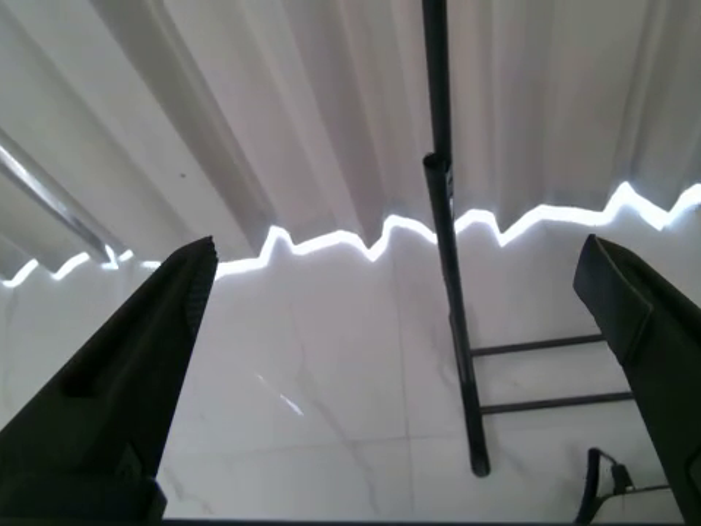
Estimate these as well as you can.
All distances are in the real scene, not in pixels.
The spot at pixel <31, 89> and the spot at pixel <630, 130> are 1404 millimetres apart.
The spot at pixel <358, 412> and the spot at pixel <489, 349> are 358 millimetres apart.
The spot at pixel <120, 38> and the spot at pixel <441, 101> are 755 millimetres apart.
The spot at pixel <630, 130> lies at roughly 1181 millimetres from the camera.
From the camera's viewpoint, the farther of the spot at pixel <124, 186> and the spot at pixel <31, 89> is the spot at pixel <124, 186>.
